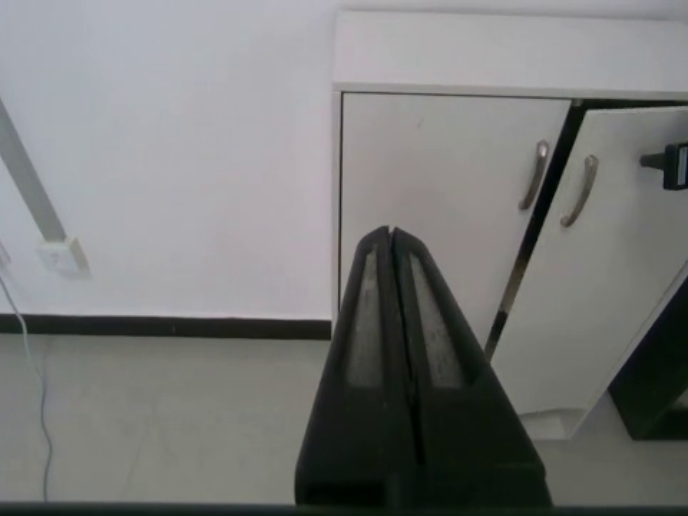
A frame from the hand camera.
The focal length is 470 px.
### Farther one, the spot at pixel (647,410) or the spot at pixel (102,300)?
spot at pixel (102,300)

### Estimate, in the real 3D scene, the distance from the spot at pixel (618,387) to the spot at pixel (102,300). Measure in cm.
119.3

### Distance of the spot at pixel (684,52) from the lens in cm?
57.6

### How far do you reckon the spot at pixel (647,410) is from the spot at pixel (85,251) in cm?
121.0

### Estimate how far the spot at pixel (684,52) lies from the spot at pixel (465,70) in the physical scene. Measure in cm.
31.4

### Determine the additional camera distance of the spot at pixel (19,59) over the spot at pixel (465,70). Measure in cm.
23.3

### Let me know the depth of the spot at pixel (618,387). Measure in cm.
102.5

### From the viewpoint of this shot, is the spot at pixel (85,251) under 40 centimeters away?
nope

